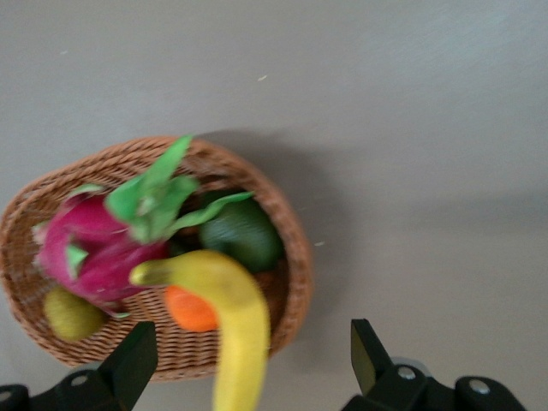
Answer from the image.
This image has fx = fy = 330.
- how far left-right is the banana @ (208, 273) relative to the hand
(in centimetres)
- Left by 3.7 centimetres.
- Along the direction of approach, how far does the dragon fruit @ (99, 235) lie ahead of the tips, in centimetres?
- 10.4 centimetres.
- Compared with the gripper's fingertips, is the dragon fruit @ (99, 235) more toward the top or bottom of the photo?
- Top.
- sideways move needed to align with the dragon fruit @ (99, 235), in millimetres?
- Left by 129 millimetres.
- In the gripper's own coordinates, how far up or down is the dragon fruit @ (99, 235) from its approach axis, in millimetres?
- Up by 26 millimetres.
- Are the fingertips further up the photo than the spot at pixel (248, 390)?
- Yes.
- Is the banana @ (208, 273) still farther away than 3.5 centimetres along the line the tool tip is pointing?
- Yes.
